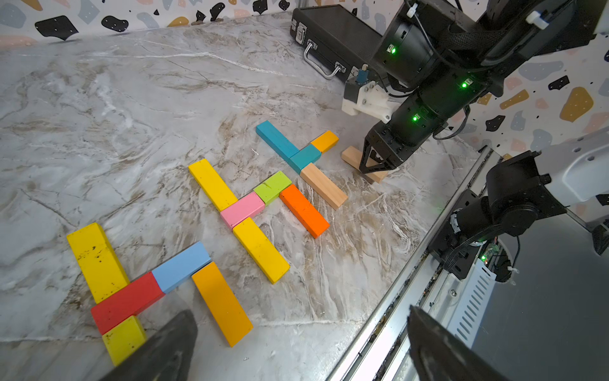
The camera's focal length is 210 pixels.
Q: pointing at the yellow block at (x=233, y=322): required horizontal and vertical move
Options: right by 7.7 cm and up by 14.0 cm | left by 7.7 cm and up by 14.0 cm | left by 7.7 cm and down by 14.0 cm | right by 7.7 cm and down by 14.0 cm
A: left by 7.7 cm and down by 14.0 cm
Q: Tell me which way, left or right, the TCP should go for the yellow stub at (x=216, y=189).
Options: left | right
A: left
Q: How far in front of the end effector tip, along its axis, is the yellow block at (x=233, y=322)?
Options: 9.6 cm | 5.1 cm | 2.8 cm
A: 9.6 cm
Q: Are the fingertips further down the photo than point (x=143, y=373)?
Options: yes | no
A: no
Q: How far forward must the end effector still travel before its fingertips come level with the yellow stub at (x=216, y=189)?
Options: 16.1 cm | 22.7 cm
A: 22.7 cm
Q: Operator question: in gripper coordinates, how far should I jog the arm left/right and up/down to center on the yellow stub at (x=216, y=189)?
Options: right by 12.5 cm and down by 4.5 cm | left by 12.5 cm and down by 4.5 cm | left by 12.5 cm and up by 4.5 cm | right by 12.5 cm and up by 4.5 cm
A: left by 12.5 cm and down by 4.5 cm
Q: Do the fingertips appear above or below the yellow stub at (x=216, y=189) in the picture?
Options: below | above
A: below
